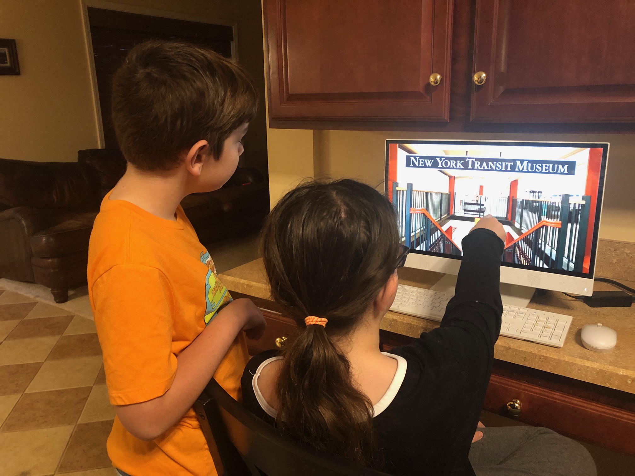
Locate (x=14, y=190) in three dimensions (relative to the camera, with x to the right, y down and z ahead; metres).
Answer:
(-2.22, -0.35, 3.47)

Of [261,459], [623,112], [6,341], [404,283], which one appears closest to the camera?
[261,459]

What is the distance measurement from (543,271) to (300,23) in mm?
905

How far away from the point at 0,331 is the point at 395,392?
3.13 metres

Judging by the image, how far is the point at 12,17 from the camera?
4043 millimetres

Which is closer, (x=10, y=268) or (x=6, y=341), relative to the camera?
(x=6, y=341)

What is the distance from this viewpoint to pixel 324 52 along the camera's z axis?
1254 millimetres

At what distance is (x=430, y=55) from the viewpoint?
1108mm

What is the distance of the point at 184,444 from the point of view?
79 cm

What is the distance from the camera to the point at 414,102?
116 centimetres

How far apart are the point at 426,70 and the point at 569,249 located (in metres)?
0.56

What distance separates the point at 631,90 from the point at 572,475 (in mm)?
787

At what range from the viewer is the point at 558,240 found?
1.17 m

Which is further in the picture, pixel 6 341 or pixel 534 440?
pixel 6 341

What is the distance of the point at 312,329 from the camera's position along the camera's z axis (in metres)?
0.66

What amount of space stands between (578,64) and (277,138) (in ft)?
3.41

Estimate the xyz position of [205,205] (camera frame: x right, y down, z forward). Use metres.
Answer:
(-1.02, -0.29, 4.31)

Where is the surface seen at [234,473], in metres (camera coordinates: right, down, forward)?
(-0.12, 0.34, 0.68)

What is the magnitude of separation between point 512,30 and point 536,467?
922 mm

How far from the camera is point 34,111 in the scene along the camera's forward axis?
4.26m

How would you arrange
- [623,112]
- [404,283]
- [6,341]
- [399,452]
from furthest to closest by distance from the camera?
[6,341], [404,283], [623,112], [399,452]

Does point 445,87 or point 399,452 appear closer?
point 399,452

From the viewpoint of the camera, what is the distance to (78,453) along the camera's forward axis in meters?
1.96
